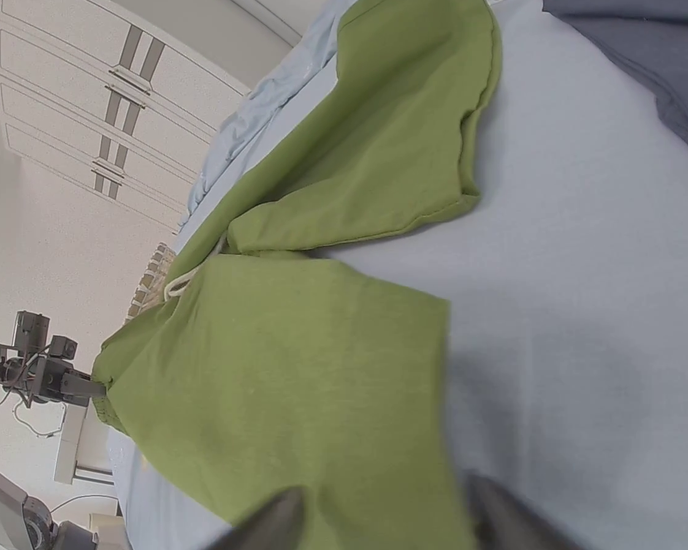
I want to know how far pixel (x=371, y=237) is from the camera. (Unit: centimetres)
16.0
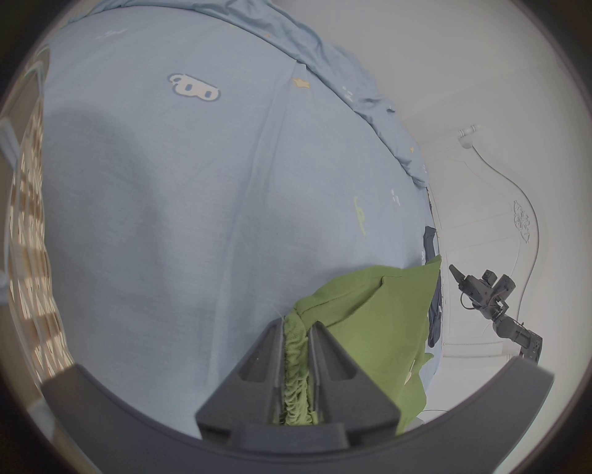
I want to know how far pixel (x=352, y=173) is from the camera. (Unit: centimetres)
21.4
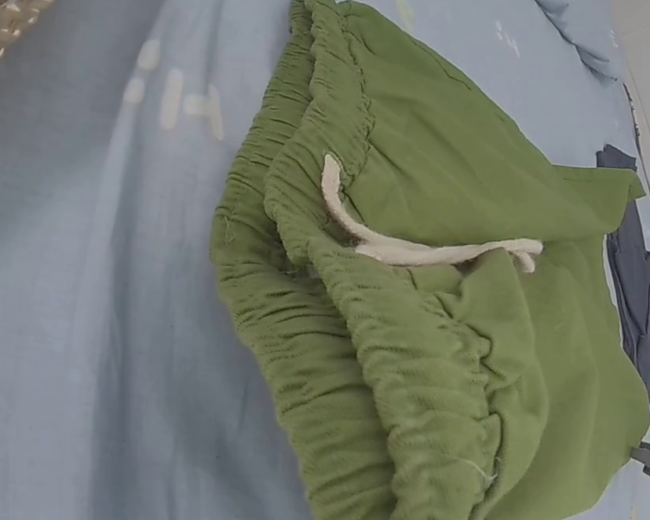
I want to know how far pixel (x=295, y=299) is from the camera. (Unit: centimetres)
11.3
